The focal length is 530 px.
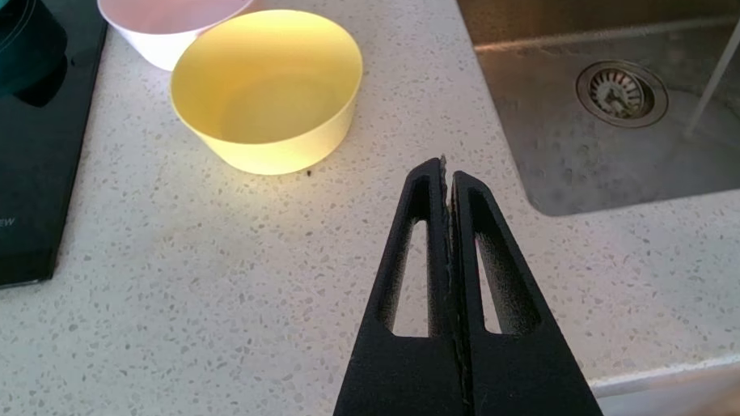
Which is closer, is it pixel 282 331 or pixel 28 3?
pixel 282 331

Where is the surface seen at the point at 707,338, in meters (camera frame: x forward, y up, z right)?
(0.258, -0.066, 0.171)

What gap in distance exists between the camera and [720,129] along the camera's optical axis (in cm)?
58.5

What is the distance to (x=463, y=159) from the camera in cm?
32.7

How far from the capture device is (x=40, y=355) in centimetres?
29.0

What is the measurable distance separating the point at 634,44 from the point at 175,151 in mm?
591

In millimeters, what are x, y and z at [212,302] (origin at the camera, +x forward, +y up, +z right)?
(298, -52, -87)

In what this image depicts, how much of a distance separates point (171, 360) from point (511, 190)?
0.698 feet

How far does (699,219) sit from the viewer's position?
0.294 metres

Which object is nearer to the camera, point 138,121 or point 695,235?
point 695,235

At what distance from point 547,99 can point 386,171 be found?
0.370m

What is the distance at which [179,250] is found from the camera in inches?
12.52

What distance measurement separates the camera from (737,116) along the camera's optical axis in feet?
1.948

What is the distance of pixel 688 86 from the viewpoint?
24.50 inches

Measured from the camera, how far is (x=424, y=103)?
1.155ft

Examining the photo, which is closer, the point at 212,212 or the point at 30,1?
the point at 212,212

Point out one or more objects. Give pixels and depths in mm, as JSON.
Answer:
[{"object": "yellow bowl", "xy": [269, 88], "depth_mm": 370}]

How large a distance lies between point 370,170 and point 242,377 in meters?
0.140
